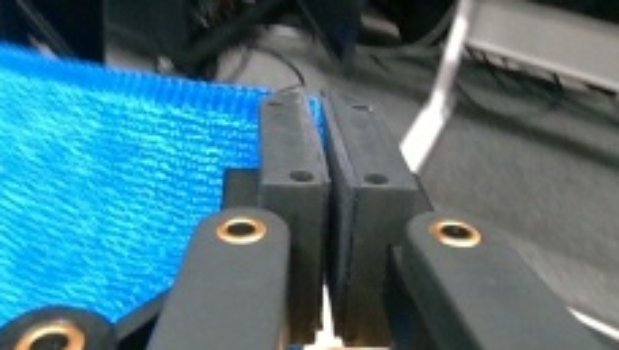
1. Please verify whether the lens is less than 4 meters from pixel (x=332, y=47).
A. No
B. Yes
B.
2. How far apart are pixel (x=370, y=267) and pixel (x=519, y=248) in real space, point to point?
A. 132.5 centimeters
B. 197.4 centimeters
A.
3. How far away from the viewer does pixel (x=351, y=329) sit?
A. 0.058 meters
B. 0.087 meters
B.
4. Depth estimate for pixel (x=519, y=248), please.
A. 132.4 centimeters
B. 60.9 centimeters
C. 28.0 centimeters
A.
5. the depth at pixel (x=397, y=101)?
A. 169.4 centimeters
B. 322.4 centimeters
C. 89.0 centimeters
A.
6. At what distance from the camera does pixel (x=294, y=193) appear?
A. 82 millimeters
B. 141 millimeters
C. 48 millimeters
A.
